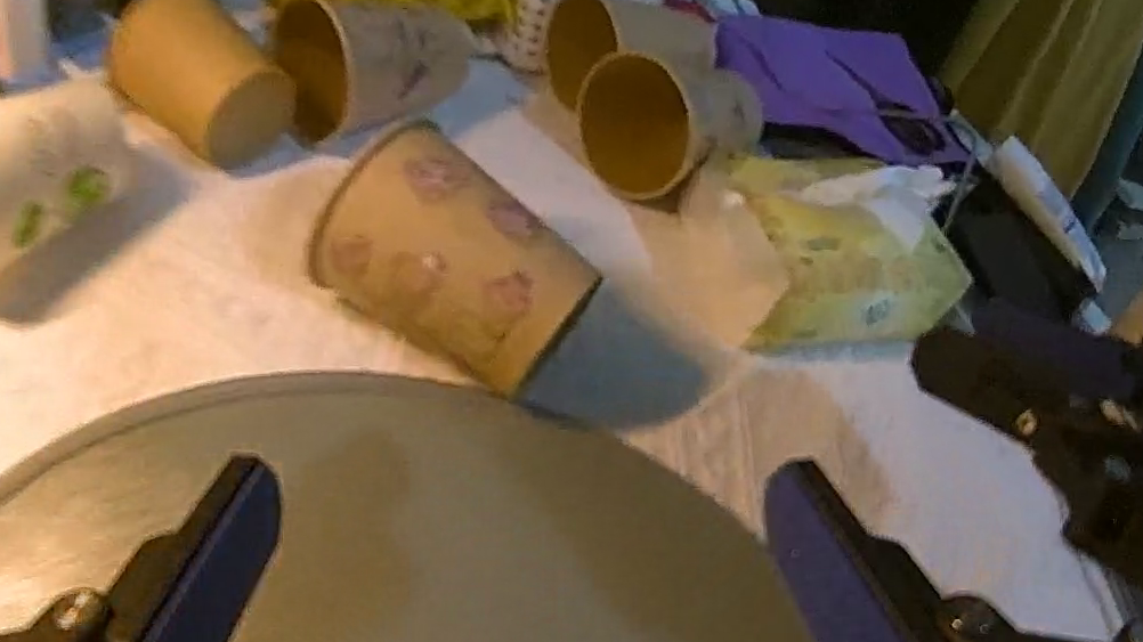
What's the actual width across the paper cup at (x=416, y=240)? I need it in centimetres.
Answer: 5.9 centimetres, roughly.
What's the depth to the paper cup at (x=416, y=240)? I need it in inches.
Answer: I'd say 8.5 inches.
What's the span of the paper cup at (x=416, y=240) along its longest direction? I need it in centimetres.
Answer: I'd say 8.5 centimetres.
